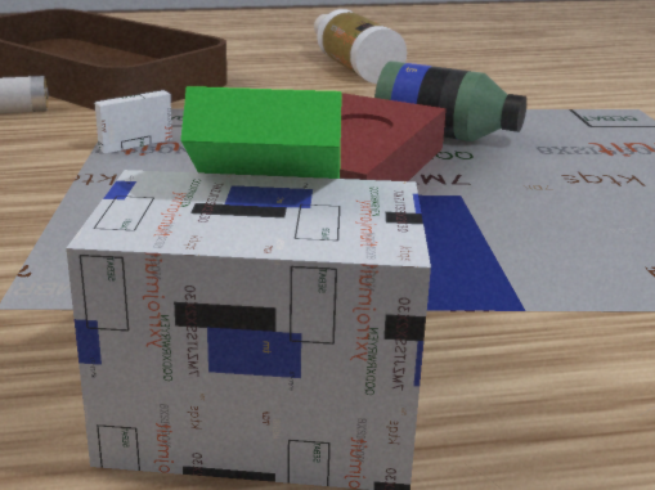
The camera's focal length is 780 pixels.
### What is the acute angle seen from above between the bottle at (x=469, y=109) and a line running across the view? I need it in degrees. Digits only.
26

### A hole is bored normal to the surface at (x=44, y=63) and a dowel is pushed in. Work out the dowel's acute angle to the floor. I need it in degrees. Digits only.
0

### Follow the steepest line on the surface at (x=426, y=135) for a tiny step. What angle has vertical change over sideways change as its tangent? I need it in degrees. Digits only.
89

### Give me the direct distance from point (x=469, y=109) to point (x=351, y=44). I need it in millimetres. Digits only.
227

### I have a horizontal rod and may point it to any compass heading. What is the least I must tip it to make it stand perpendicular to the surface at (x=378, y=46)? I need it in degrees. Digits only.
0

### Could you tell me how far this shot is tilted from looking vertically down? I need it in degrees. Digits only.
63

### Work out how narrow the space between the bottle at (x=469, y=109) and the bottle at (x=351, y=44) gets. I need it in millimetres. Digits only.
111

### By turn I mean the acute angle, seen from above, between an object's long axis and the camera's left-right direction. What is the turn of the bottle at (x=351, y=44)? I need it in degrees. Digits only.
69

